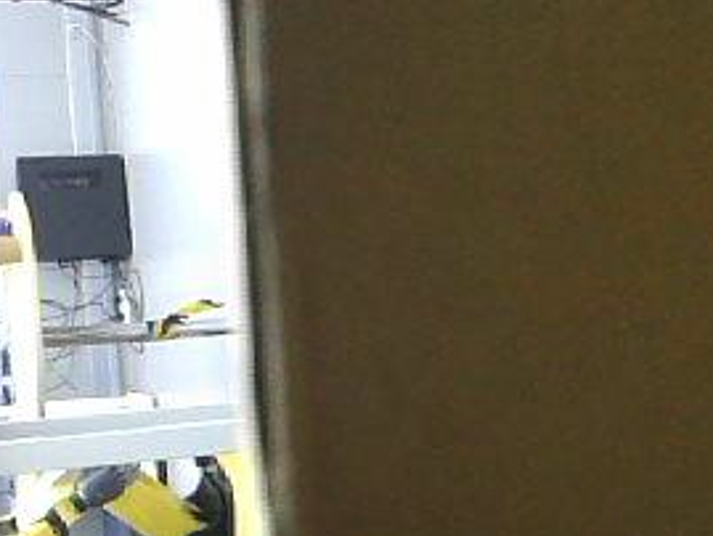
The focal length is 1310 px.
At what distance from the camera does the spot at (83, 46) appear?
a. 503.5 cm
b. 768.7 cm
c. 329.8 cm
a.
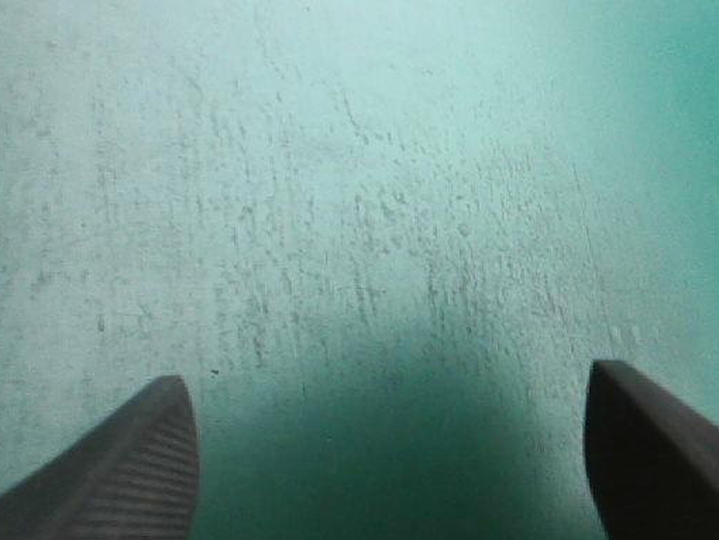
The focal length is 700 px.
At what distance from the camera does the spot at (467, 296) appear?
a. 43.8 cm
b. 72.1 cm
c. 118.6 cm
a.
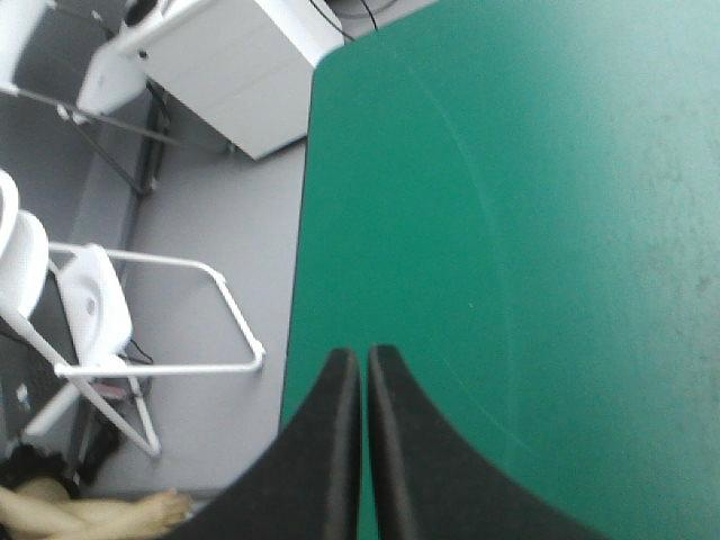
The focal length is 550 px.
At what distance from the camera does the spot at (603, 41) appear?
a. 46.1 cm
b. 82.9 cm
a.
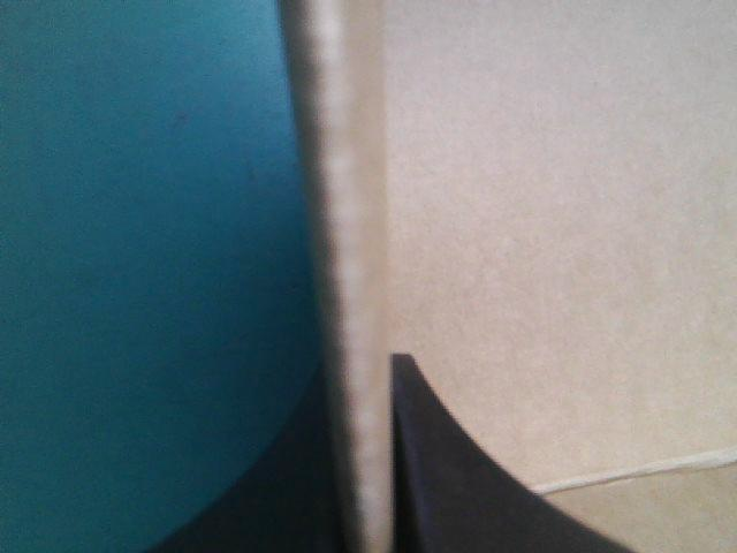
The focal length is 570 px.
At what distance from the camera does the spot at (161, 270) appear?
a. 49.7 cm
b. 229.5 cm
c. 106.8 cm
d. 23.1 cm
d.
